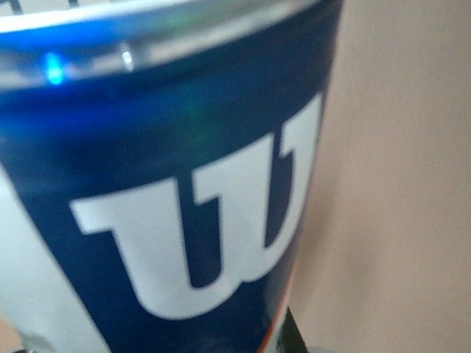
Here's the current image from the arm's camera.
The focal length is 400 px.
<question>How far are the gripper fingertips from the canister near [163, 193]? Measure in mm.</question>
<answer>approx 112 millimeters</answer>
